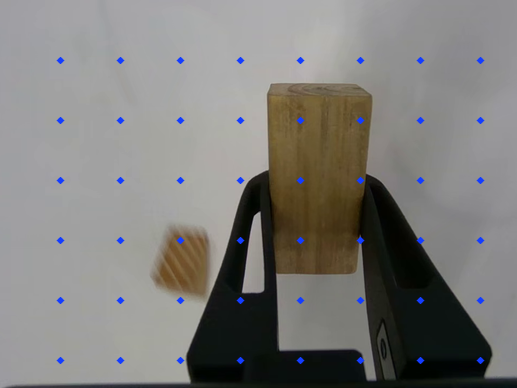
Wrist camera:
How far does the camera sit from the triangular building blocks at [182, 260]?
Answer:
approximately 22.3 cm
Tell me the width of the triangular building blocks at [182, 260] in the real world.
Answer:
approximately 3.6 cm
